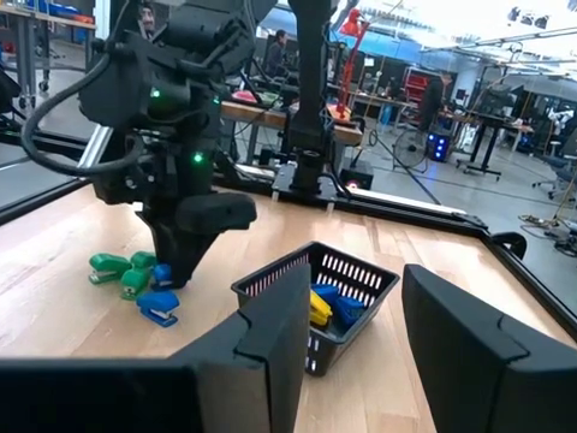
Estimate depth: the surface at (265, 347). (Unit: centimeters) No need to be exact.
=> 6 cm, roughly.
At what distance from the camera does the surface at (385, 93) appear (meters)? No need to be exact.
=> I'd estimate 4.40 m.
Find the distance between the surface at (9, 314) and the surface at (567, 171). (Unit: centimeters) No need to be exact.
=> About 493 cm apart.
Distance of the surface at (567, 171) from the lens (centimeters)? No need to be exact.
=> Close to 397 cm.
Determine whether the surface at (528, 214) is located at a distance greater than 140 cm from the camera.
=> Yep.
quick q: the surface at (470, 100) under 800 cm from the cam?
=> Yep.
